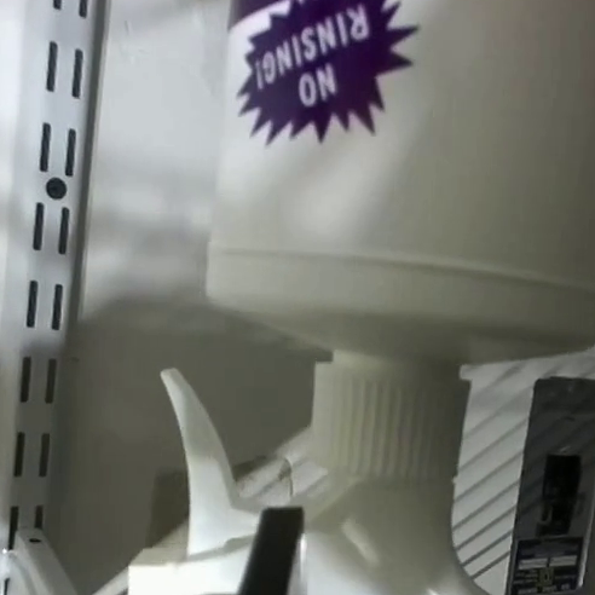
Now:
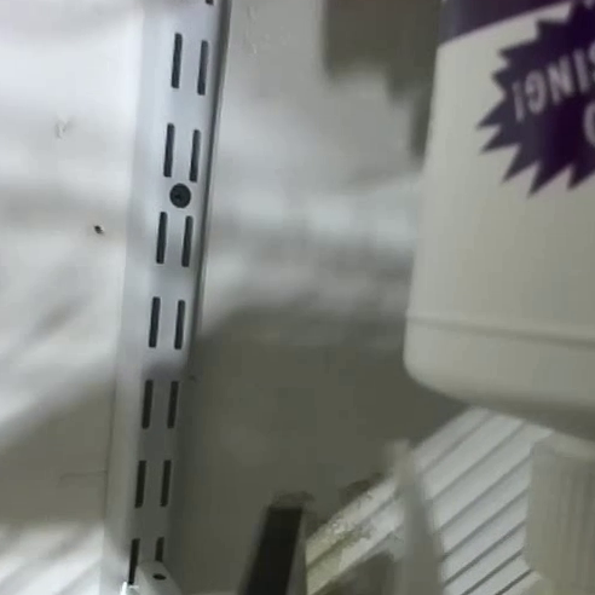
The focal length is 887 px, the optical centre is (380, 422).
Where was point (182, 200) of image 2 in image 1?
[57, 192]
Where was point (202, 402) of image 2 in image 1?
[83, 382]
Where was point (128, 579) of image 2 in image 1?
[8, 545]
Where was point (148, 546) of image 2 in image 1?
[27, 513]
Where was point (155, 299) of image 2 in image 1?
[32, 282]
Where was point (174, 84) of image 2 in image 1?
[50, 87]
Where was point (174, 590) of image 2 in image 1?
[49, 554]
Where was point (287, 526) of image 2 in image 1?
on the gripper
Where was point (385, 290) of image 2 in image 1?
hidden
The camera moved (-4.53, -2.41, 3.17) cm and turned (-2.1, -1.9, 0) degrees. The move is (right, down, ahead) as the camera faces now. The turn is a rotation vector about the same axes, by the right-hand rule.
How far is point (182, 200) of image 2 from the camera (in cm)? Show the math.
In image 1: (57, 192)
Lens distortion: small
With the camera's turn undone = (57, 192) rotated by (2.1, 1.9, 0) degrees = (87, 160)
Disparity in x = 87 - 182 = -95 px
Pixels from centre = 87 - 380 = -293 px
Depth = (focal length · move right - pixels from centre · move ahead) / disparity = (887 · (-4.53) - (-293) · 3.17) / (-95) = (-4018.11 - (-928.81)) / (-95) = -3089.3 / (-95) = 32.5 cm
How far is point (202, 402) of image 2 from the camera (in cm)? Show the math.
In image 1: (83, 382)
Lens distortion: small
With the camera's turn undone = (83, 382) rotated by (2.1, 1.9, 0) degrees = (115, 350)
Disparity in x = 115 - 202 = -87 px
Pixels from centre = 115 - 380 = -265 px
Depth = (focal length · move right - pixels from centre · move ahead) / disparity = (887 · (-4.53) - (-265) · 3.17) / (-87) = (-4018.11 - (-840.05)) / (-87) = -3178.06 / (-87) = 36.5 cm
